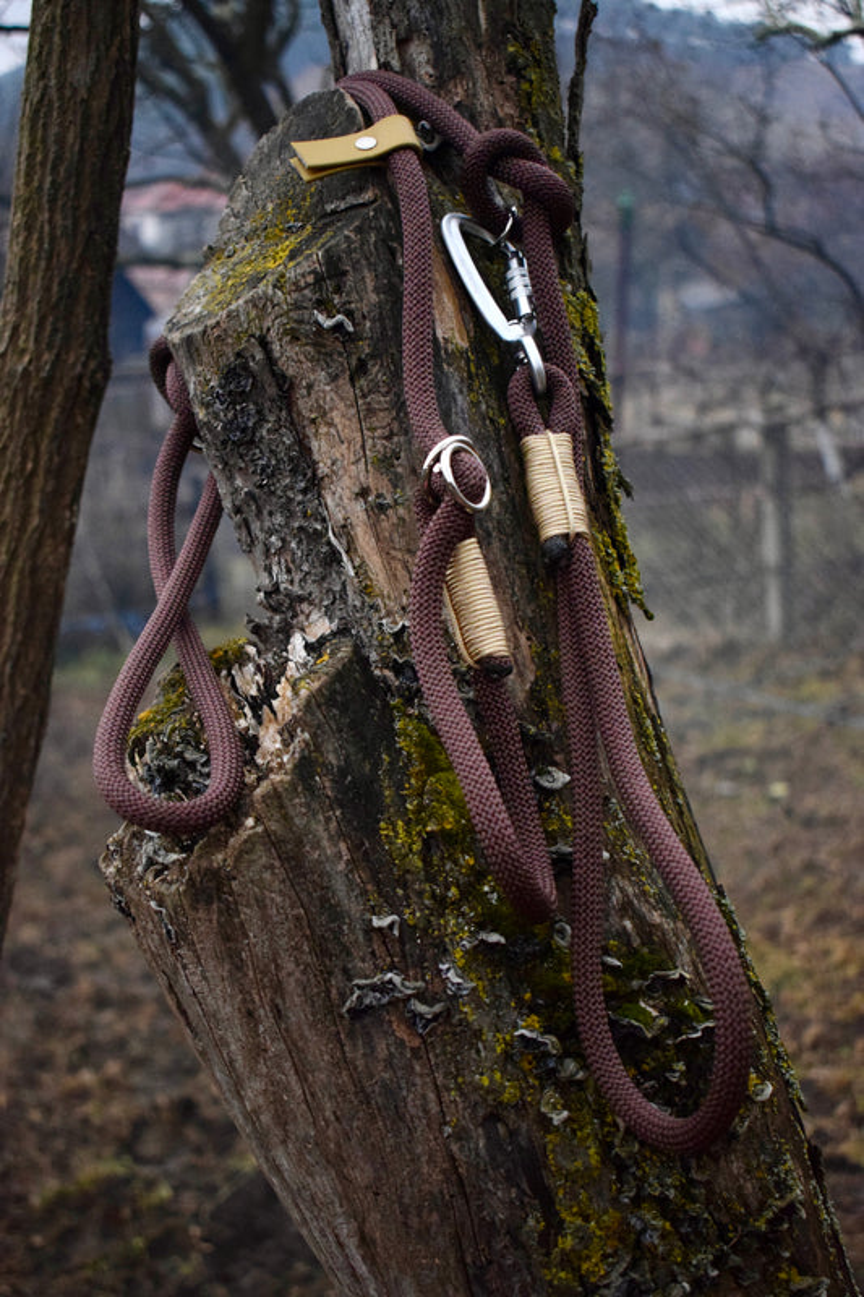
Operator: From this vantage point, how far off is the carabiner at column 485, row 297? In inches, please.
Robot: 28.1 inches.
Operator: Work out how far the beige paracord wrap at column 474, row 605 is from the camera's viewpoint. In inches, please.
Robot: 26.3 inches.
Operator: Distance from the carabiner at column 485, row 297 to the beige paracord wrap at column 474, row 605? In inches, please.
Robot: 6.9 inches.
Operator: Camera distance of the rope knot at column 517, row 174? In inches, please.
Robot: 28.1 inches.
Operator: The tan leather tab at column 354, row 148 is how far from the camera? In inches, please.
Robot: 27.7 inches.
